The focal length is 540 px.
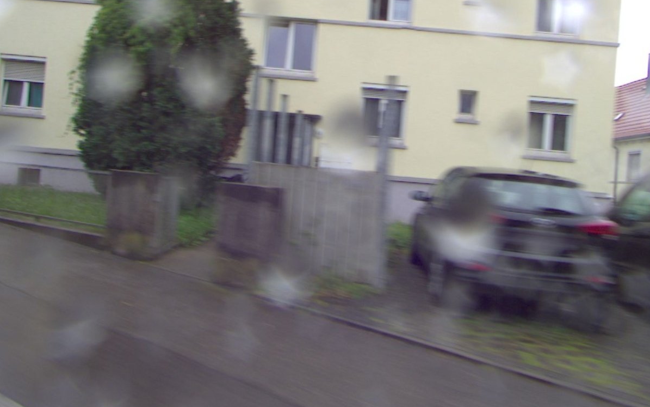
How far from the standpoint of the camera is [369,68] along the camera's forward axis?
1292 cm

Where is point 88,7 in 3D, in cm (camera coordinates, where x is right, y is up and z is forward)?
(-578, 464, 1338)

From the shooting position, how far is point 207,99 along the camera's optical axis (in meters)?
9.33

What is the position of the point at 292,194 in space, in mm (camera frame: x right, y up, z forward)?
(-345, 101, 5849)

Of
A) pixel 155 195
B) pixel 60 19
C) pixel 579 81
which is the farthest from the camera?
pixel 60 19

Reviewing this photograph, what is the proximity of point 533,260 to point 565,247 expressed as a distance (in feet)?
1.04

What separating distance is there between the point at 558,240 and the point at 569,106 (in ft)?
30.1

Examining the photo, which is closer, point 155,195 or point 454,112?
point 155,195

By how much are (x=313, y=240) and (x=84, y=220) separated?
12.2 feet

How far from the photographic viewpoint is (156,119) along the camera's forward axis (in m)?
9.18

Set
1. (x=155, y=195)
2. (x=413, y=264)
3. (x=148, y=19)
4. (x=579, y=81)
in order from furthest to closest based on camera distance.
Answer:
(x=579, y=81), (x=148, y=19), (x=413, y=264), (x=155, y=195)

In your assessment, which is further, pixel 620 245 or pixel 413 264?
pixel 413 264

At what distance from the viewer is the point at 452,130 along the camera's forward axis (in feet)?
42.1

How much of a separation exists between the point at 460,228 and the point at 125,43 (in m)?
6.77

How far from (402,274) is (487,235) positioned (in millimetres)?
2194

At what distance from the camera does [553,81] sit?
12.6 meters

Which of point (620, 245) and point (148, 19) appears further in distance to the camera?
point (148, 19)

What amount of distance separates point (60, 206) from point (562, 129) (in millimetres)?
11184

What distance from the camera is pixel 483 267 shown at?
4.88m

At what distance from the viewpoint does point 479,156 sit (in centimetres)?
1285

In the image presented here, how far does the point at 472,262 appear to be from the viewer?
192 inches

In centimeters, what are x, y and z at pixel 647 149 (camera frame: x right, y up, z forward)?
(1618, 260, 2590)

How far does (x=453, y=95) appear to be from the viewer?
1279cm
